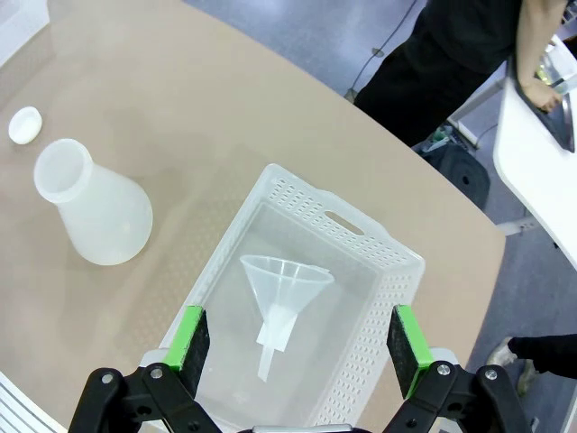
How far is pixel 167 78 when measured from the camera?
0.401 meters

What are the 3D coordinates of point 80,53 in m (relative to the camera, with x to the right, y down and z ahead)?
(-0.318, -0.252, 0.374)

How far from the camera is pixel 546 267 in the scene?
1688 mm

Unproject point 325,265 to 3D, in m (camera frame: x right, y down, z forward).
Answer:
(0.043, 0.056, 0.402)

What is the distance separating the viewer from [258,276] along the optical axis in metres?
0.376

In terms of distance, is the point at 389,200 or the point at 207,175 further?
the point at 389,200

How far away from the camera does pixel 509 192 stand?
5.677 ft

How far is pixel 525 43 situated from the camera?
52.0 cm

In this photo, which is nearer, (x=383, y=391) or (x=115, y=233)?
(x=115, y=233)

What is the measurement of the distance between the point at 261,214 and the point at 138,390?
12.20 inches

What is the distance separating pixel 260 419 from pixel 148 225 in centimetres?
25.9

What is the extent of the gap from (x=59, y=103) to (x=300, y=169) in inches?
14.01

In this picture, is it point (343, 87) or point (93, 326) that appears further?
point (343, 87)

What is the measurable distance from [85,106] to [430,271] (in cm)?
53.8

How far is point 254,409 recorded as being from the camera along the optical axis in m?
0.338

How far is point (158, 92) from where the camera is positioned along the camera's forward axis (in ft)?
1.292

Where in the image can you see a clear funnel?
(280, 290)

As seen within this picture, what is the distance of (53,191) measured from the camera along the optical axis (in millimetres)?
187
